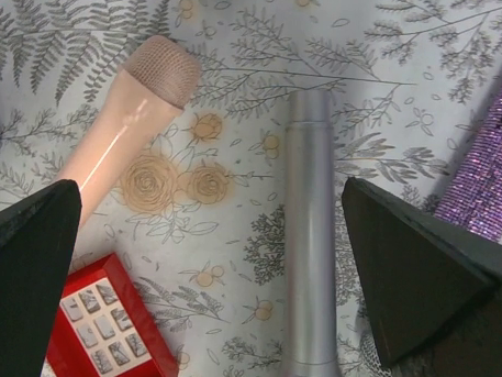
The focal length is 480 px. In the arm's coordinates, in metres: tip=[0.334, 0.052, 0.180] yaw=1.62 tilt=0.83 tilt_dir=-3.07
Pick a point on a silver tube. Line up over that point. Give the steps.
Silver tube: pixel (313, 121)
Spot straight below the gripper: (220, 146)
Offset right in the picture ≈ 0.059 m
Offset up in the picture ≈ 0.017 m
Picture right, in the arm's axes = (cos(yaw), sin(yaw)) = (cos(1.62), sin(1.62)) = (-0.049, 0.999)
Picture up, in the arm's axes = (-sin(yaw), cos(yaw)) = (-0.999, -0.049)
Move = offset right × picture right + offset up × picture up = 0.059 × (-0.049, 0.999) + 0.017 × (-0.999, -0.049) = (-0.020, 0.058) m
Target = tip + move = (0.334, 0.052) + (-0.020, 0.058) = (0.314, 0.110) m
Distance to move = √((-0.020)² + 0.058²) = 0.061 m
Already lined up (within 0.02 m)? 0.061 ≥ 0.02, so no
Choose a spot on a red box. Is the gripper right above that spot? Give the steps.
Red box: pixel (90, 307)
Spot straight below the gripper: (220, 146)
Offset right in the picture ≈ -0.092 m
Offset up in the picture ≈ -0.115 m
Picture right, in the arm's axes = (cos(yaw), sin(yaw)) = (cos(1.62), sin(1.62)) = (-0.049, 0.999)
Picture up, in the arm's axes = (-sin(yaw), cos(yaw)) = (-0.999, -0.049)
Move = offset right × picture right + offset up × picture up = -0.092 × (-0.049, 0.999) + (-0.115) × (-0.999, -0.049) = (0.119, -0.086) m
Target = tip + move = (0.334, 0.052) + (0.119, -0.086) = (0.453, -0.034) m
Distance to move = √(0.119² + (-0.086)²) = 0.147 m
Lined up (within 0.02 m)? 0.147 ≥ 0.02, so no
